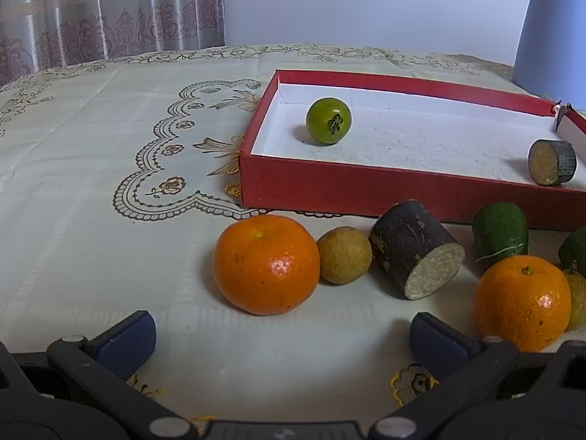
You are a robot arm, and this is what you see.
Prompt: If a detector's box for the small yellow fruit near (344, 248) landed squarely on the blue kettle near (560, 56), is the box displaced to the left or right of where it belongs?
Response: right

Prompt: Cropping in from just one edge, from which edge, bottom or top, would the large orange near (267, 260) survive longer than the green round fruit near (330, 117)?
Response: top

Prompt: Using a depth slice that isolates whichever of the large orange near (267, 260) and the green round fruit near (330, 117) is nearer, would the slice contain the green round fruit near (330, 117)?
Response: no

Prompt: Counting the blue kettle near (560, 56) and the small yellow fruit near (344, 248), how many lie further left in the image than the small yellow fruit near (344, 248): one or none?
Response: none

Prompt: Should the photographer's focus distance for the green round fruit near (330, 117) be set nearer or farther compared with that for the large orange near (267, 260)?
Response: farther

